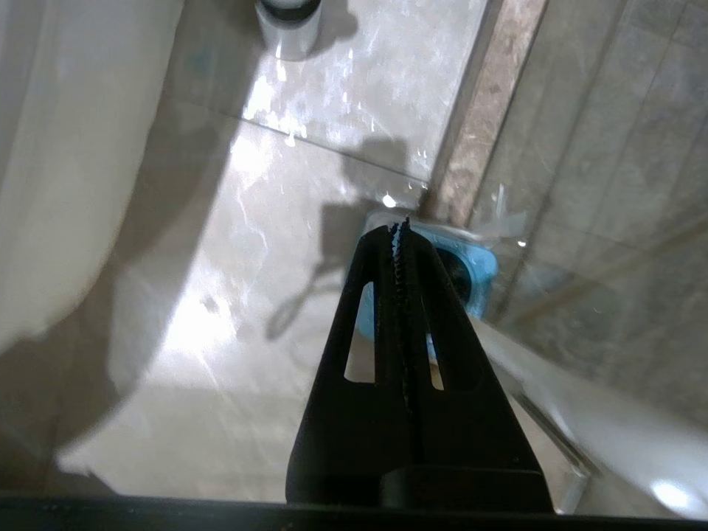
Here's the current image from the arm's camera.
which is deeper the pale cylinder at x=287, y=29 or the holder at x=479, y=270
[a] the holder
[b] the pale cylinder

b

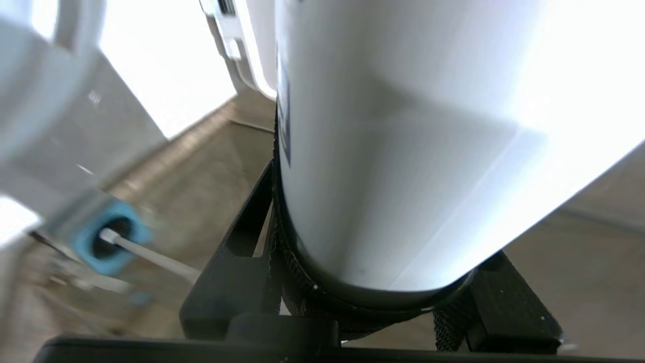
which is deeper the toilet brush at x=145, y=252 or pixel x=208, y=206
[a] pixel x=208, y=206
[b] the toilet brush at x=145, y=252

a

